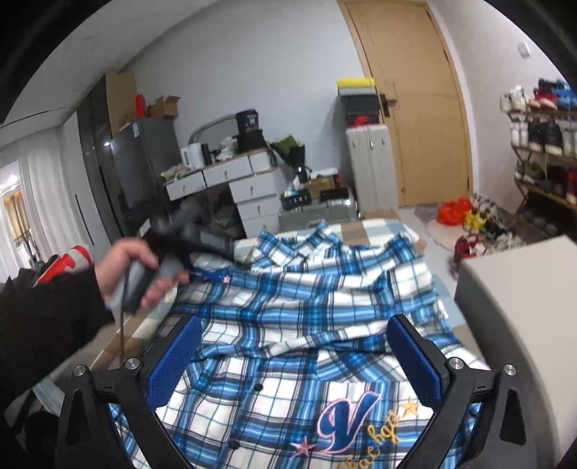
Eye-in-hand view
Query: Is the spot at 256,66 nearer than 0.8 meters to the camera or not? Reply YES or NO.
Result: NO
Query: Estimate the camera's range to the spot at 152,113. Roughly is fine.
Result: Approximately 1.5 meters.
Query: Taking depth into account, what's the distance between the spot at 318,378 and the spot at 375,76? Roughly is fine.
Result: About 1.9 meters, straight-line.
Query: i need the depth for the spot at 463,158
Roughly is fine.
Result: Around 1.4 meters.
Query: Depth of the spot at 457,211 from the viewer? Roughly is fine.
Result: 1.2 meters or so.
Query: How long would a straight line from the spot at 410,213 to the spot at 457,211 be? Roughly is fine.
Result: Somewhere around 0.5 meters.
Query: With the spot at 318,378 as zero, what's the depth of the spot at 410,213? Roughly is fine.
Result: It's 1.4 meters farther away.
